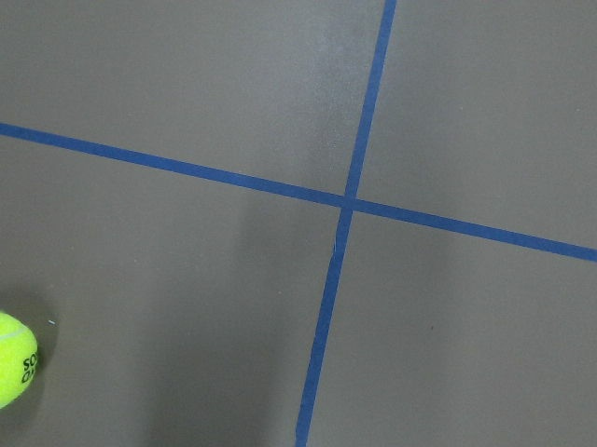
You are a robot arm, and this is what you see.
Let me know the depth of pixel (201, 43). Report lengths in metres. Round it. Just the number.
0.38
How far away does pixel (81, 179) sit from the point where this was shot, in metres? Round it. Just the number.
0.36
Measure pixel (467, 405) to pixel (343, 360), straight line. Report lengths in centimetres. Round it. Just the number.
10
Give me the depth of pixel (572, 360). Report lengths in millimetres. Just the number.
334
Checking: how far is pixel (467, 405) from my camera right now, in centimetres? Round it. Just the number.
33
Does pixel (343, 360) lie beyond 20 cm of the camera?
yes
